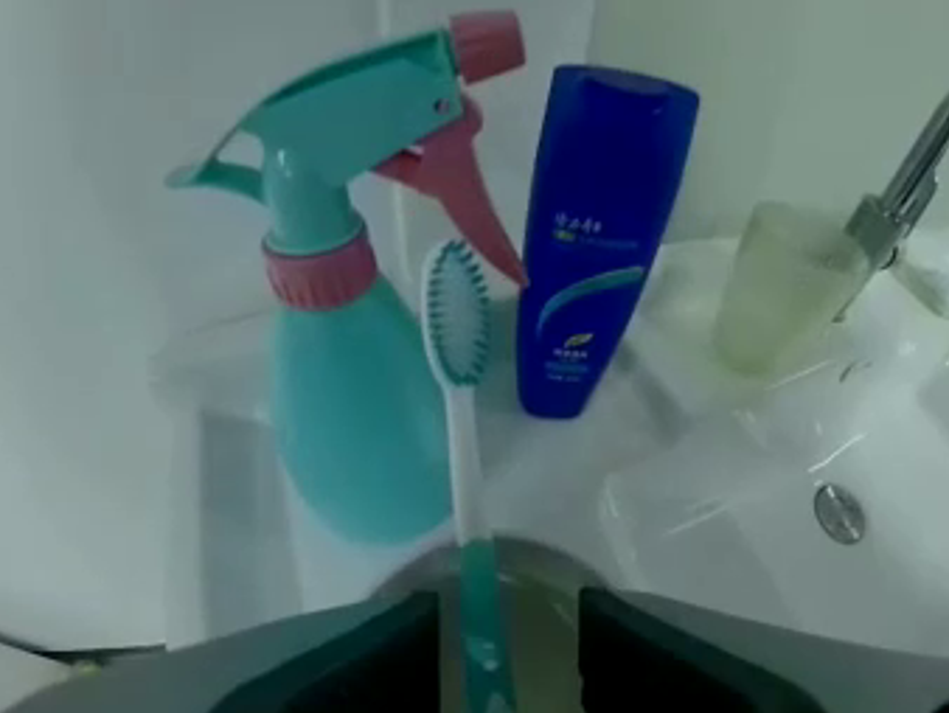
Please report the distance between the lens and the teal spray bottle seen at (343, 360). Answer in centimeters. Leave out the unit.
12
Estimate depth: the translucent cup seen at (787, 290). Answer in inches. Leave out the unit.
8
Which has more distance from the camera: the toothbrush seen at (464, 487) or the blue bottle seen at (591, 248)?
blue bottle
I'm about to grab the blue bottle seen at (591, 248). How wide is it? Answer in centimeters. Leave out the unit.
5
